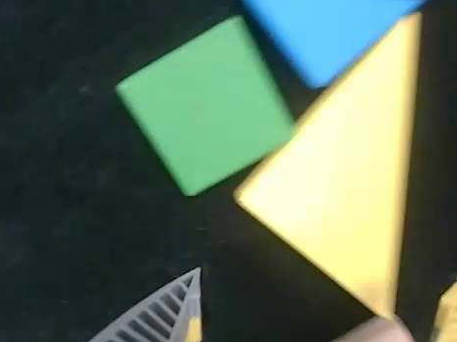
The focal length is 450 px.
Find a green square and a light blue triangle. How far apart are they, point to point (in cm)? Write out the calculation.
Green square: at (205, 103), depth ≈ 12.1 cm
Light blue triangle: at (321, 23), depth ≈ 12.3 cm
Offset in the image plane ≈ 3.9 cm
Depth offset = 12.3 − 12.1 = 0.2 cm
Total distance = √(offset in the image plane² + depth offset²) = √(3.9² + 0.2²) = 3.9 cm
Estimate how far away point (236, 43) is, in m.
0.117
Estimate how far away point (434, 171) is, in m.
0.145
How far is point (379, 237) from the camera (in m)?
0.150
